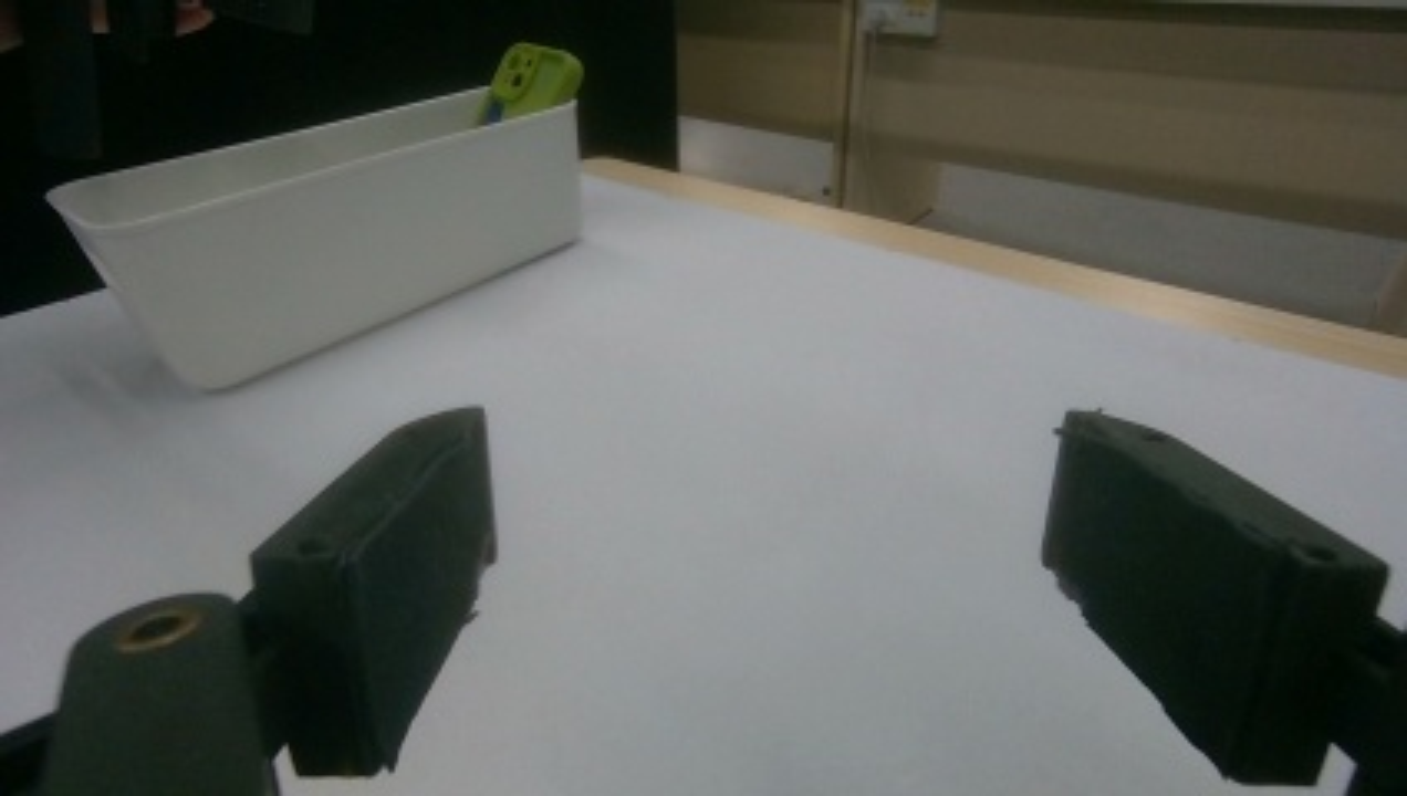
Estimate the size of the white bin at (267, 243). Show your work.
Actual span: about 26.0 cm
Edge pixels: (113, 292), (579, 186)
Span in pixels = sqrt((579 - 113)^2 + (292 - 186)^2) = 478 px
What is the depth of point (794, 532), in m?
0.278
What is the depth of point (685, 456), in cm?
31.8
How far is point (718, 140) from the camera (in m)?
2.149
